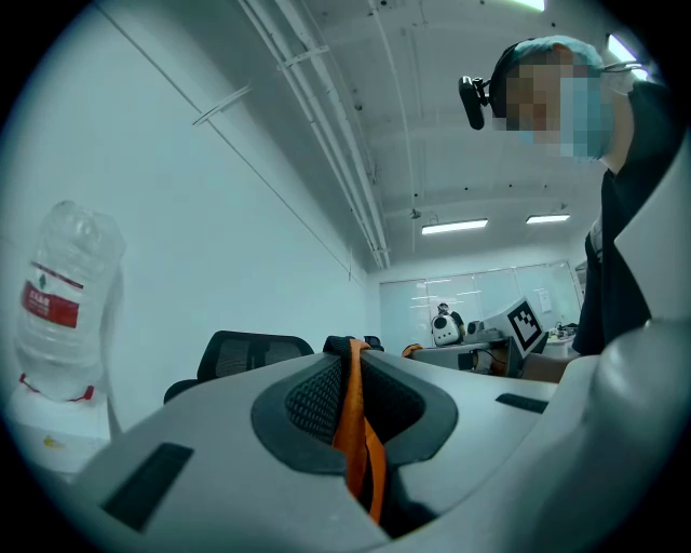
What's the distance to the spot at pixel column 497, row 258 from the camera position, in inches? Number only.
124.0
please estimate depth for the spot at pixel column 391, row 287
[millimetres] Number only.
3711
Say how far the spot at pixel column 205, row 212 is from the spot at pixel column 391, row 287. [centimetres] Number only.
359.2
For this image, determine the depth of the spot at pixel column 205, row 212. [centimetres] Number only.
64.4
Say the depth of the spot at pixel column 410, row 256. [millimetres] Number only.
3799
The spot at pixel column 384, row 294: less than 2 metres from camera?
no
